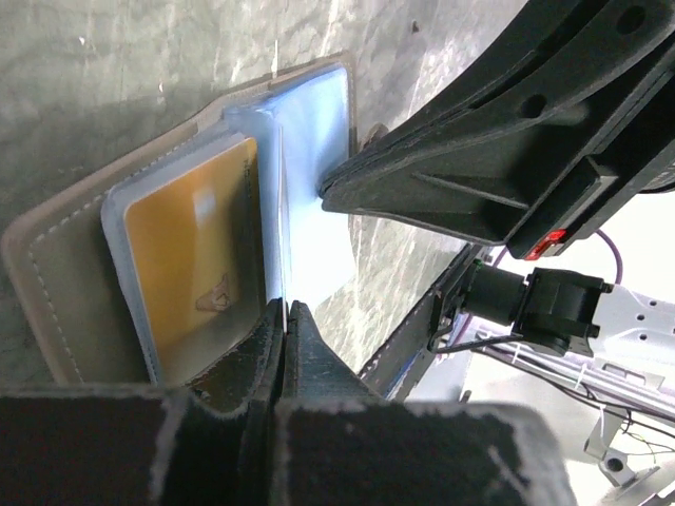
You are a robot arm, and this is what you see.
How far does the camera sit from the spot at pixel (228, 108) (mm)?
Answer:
About 137mm
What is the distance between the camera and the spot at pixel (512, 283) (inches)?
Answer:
About 20.4in
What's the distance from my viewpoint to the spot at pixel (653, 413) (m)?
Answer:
About 0.785m
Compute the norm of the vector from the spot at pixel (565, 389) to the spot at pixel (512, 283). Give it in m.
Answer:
About 0.425m
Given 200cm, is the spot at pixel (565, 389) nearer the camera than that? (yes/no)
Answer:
Yes
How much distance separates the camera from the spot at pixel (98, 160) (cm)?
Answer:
About 10.6cm
